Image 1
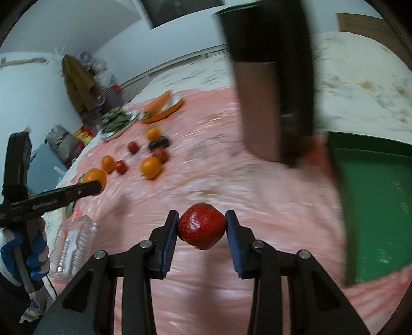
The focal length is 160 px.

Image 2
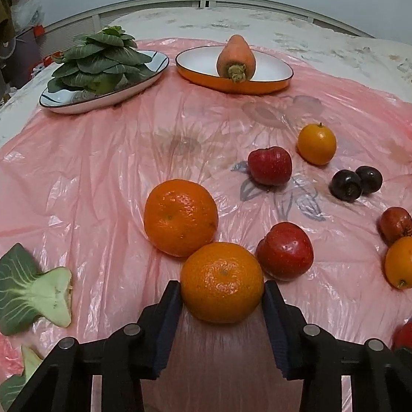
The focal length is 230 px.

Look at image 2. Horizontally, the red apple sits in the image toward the right.
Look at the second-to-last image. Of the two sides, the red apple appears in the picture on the left.
